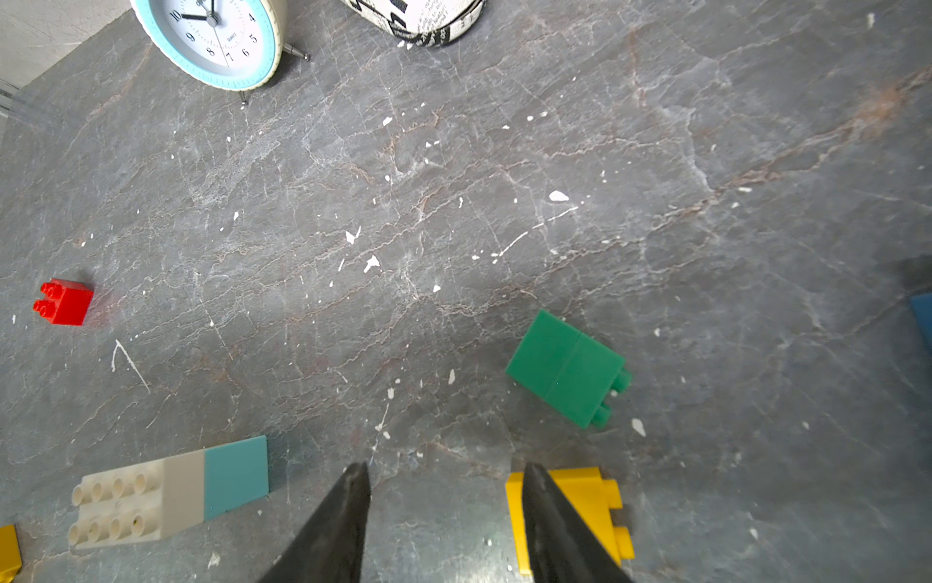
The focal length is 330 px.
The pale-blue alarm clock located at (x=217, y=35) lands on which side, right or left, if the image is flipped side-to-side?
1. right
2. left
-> 1
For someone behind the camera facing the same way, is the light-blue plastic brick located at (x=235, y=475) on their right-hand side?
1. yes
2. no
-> 2
